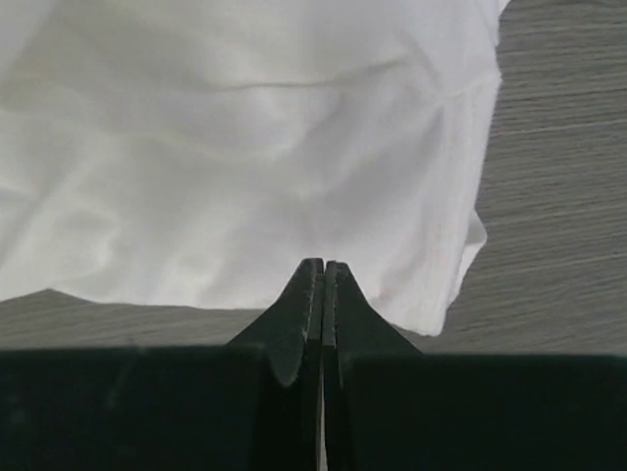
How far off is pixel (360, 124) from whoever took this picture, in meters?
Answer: I'd estimate 0.158 meters.
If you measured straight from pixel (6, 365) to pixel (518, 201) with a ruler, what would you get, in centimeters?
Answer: Looks like 19.9 centimeters.
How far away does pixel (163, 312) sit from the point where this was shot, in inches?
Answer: It's about 7.8 inches away.
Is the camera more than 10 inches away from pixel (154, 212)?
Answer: nope
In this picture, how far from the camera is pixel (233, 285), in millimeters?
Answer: 182 millimeters.
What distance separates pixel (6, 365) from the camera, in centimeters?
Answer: Its depth is about 3.6 centimeters.
